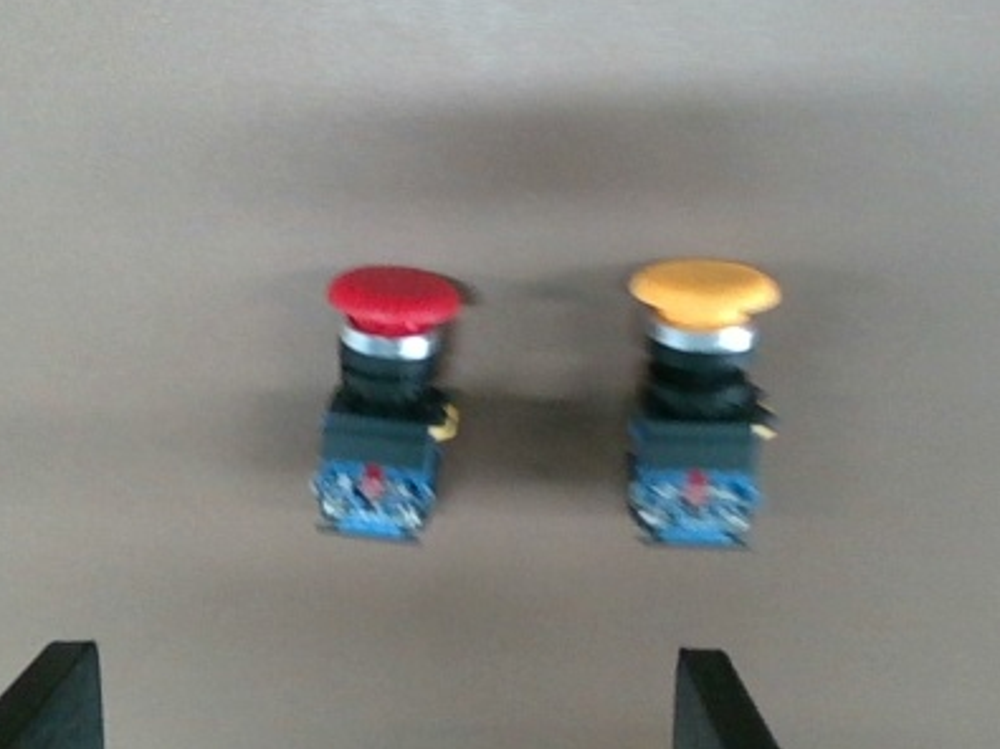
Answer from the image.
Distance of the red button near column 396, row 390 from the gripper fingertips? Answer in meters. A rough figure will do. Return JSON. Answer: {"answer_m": 0.13}
